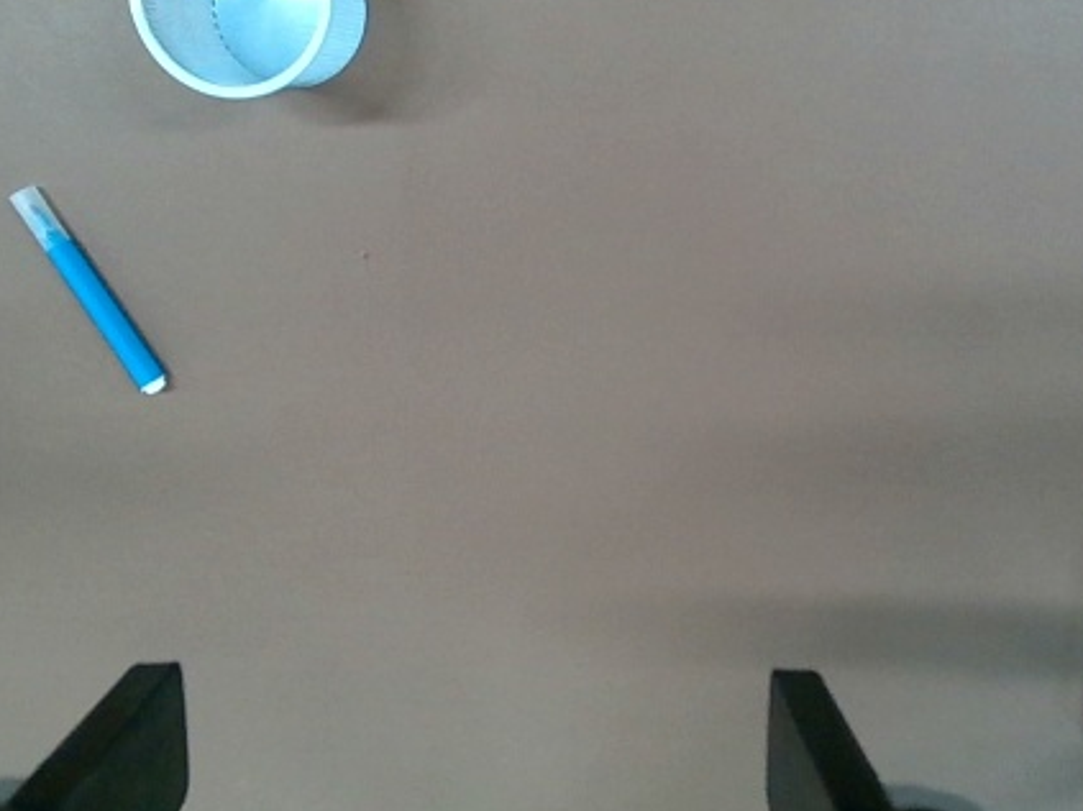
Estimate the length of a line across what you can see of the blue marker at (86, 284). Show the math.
Actual size ≈ 13.2 cm
Edges: (22, 191), (158, 389)
Apparent size = √((158 - 22)² + (389 - 191)²) = 240 px
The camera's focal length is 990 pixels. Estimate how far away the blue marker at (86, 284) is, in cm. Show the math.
Distance from the camera = focal length · actual size / apparent size = 990 · 13.2 / 240 = 54.5 cm
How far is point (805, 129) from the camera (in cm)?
53.5
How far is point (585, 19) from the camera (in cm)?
52.2
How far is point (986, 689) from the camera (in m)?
0.618
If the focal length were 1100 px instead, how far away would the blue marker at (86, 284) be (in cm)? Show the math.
Distance from the camera = focal length · actual size / apparent size = 1100 · 13.2 / 240 = 60.5 cm
